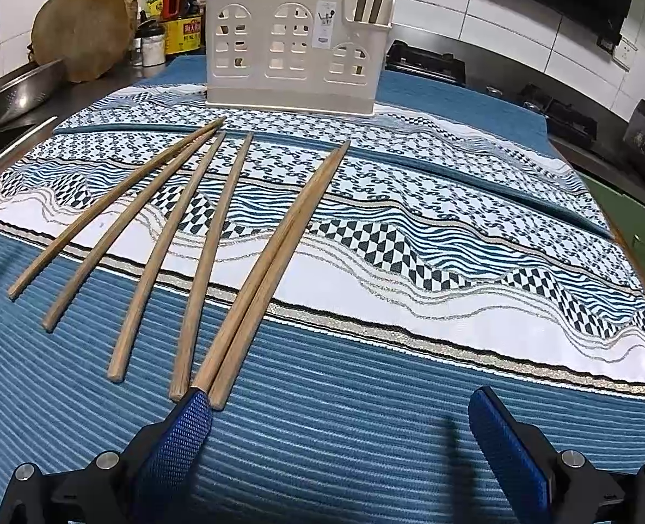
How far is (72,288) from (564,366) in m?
0.273

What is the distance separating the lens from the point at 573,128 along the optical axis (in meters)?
0.686

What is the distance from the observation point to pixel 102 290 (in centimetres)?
15.1

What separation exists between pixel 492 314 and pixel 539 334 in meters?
0.032

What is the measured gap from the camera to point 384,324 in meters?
0.152

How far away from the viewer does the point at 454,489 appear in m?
0.098

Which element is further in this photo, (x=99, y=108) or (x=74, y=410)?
(x=99, y=108)

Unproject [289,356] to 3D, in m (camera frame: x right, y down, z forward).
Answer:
(-0.014, 0.039, 0.136)

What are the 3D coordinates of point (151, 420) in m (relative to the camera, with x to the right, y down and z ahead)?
(-0.068, 0.060, 0.108)

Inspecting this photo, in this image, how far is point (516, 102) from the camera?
762 mm

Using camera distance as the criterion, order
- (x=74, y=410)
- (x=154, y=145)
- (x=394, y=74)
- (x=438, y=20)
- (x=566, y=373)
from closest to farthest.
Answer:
(x=74, y=410), (x=566, y=373), (x=154, y=145), (x=394, y=74), (x=438, y=20)

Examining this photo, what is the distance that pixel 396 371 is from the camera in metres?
0.135

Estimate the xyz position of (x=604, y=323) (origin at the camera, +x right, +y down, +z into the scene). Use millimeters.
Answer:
(191, 35, 164)

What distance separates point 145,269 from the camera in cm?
16.0

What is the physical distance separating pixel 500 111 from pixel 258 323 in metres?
0.503

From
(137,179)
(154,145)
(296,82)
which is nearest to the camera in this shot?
(137,179)

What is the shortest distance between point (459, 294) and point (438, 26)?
112.1 centimetres

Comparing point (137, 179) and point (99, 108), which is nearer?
point (137, 179)

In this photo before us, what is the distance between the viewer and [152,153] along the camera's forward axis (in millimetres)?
258

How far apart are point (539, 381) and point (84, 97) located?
0.805 metres

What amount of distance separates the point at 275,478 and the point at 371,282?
10.5 centimetres

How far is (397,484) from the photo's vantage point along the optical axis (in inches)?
3.93
